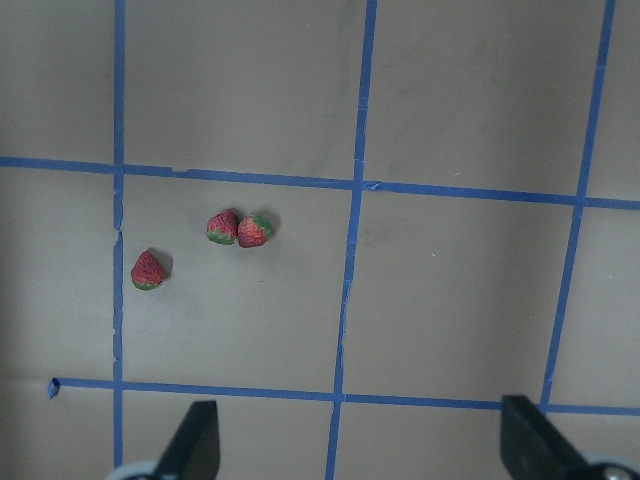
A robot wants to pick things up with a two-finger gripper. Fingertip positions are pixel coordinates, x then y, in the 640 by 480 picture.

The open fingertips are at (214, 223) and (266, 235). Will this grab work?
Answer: No

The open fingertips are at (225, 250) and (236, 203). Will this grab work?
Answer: Yes

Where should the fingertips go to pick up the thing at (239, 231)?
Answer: [[237, 255], [242, 203]]

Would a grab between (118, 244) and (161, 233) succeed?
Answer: No

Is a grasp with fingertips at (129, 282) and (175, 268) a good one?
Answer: Yes

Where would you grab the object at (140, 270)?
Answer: [[126, 273], [173, 265]]

